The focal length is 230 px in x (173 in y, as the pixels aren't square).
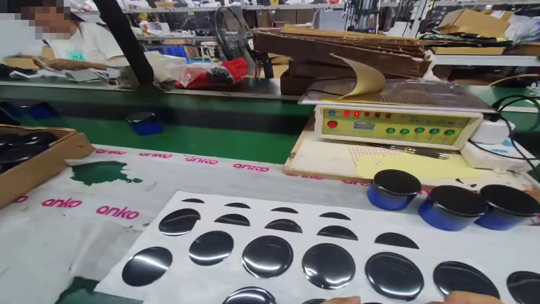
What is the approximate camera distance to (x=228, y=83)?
0.860m

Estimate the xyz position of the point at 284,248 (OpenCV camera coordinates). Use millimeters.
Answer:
(18, 147, 256)

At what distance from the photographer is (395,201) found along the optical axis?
28.1cm

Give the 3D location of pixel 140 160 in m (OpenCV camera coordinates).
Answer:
(-0.234, 0.021, 0.448)

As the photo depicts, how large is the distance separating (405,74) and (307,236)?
1.990 ft

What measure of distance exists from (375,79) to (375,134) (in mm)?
127

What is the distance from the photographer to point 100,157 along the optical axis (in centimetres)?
46.6

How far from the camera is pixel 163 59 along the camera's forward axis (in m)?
0.997

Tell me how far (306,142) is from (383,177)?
0.188 metres

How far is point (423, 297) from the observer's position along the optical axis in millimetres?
191

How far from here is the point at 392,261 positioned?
0.227 metres

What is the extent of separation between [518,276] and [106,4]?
3.689 feet

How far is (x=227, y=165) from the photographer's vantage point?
16.24 inches

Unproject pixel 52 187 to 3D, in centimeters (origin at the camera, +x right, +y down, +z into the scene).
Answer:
(-35.6, 8.0, 41.8)

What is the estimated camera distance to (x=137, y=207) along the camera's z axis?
34.9 centimetres

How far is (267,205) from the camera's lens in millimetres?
320

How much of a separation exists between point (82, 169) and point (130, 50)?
1.932ft

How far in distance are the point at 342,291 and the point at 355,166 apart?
0.750 ft

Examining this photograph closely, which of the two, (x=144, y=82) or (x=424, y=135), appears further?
(x=144, y=82)
